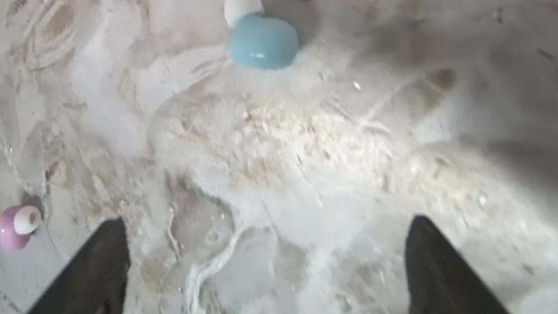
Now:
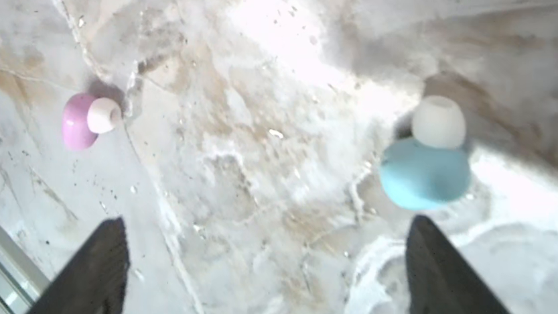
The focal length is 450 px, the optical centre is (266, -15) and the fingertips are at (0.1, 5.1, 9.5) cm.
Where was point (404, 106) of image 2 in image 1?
[175, 159]
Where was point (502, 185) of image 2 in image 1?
[233, 201]
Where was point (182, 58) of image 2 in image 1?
[66, 160]
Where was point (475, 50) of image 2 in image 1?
[194, 110]
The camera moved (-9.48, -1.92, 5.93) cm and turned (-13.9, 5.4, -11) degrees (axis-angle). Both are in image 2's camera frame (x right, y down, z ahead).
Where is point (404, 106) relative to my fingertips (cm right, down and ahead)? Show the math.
Same point in image 1: (175, 159)
Lens distortion: small
Corrected for the turn = (175, 159) rotated by (13.9, -5.4, 11) degrees = (116, 22)
Shift in x = 116 − 404 = -288 px
Pixels from centre = 116 − 266 = -150 px
Depth = (focal length × move right − pixels from centre × move ahead) / shift = (450 × (-9.48) − (-150) × 5.93) / (-288) = (-4266 − (-889.5)) / (-288) = -3376.5 / (-288) = 11.7 cm
Right of the camera ≈ 3.6 cm
Down from the camera ≈ 2.9 cm
Offset = (right, down, depth) − fingertips = (3.6, 2.9, 11.7) − (0.1, 5.1, 9.5) = (3.5, -2.2, 2.2) cm
Would the fingertips close on that exact spot? no
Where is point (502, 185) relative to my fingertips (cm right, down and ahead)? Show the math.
Same point in image 1: (233, 201)
Lens distortion: small
Corrected for the turn = (233, 201) rotated by (13.9, -5.4, 11) degrees = (166, 68)
Shift in x = 166 − 502 = -336 px
Pixels from centre = 166 − 266 = -100 px
Depth = (focal length × move right − pixels from centre × move ahead) / shift = (450 × (-9.48) − (-100) × 5.93) / (-336) = (-4266 − (-593)) / (-336) = -3673 / (-336) = 10.9 cm
Right of the camera ≈ 5.7 cm
Down from the camera ≈ 4.6 cm
Offset = (right, down, depth) − fingertips = (5.7, 4.6, 10.9) − (0.1, 5.1, 9.5) = (5.6, -0.5, 1.4) cm
Would the fingertips close on that exact spot? no
